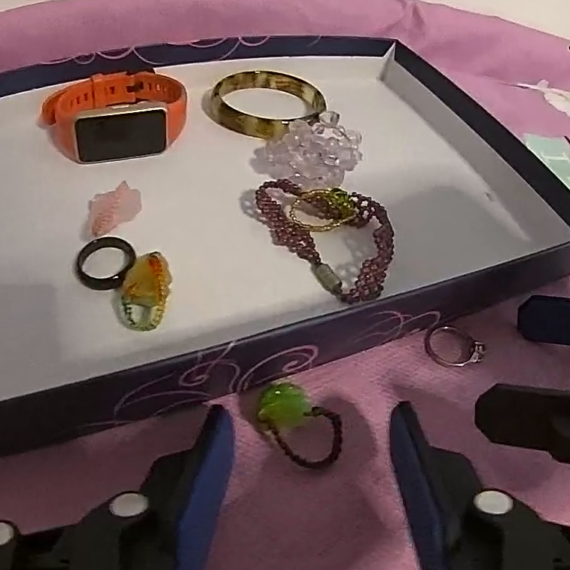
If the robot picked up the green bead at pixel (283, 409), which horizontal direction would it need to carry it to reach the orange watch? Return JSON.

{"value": "left"}

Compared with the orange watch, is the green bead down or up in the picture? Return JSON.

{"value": "down"}

